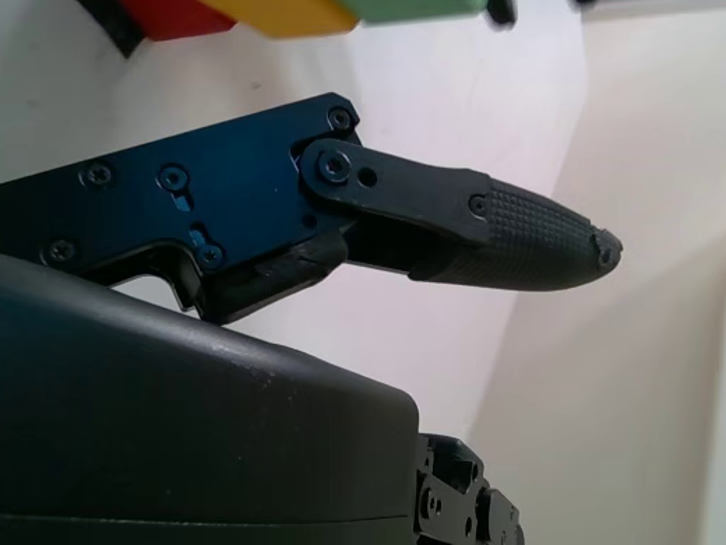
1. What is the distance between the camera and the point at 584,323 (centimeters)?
83.1 cm
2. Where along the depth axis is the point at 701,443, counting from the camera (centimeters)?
68.9 cm
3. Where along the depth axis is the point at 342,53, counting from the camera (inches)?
14.1 in
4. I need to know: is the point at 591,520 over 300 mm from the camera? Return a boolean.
true
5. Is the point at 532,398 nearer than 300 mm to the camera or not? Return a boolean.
false
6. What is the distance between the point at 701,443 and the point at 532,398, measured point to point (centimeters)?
21.6 cm
